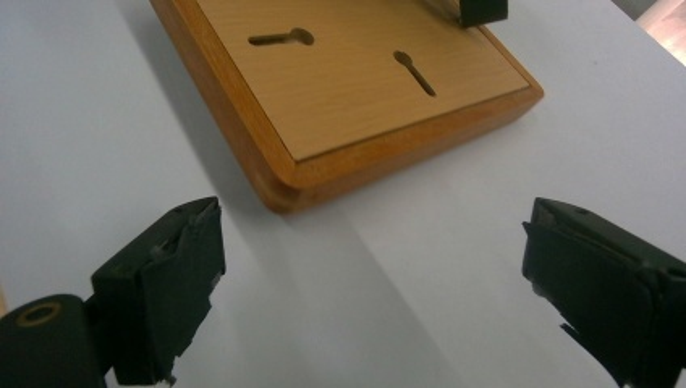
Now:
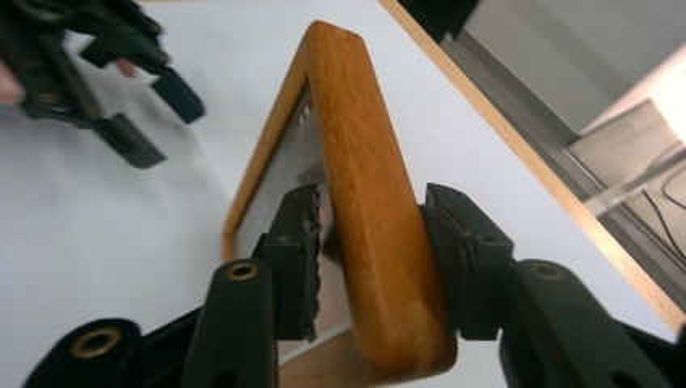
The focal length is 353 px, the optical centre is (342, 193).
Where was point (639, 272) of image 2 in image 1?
out of view
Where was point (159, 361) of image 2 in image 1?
on the gripper
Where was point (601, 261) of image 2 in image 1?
out of view
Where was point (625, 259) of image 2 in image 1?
out of view
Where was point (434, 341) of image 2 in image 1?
on the gripper
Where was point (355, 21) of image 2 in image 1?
out of view
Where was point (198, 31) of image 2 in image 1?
out of view
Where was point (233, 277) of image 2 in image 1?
on the gripper
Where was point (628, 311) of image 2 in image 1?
out of view
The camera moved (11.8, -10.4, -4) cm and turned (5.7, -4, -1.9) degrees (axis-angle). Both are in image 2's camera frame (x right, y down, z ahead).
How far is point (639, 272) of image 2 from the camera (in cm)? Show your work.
In image 1: out of view, so can't triangulate
Estimated depth: about 36.5 cm
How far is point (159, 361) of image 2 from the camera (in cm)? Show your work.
In image 1: it moves with the camera, so can't triangulate
Estimated depth: about 5.9 cm
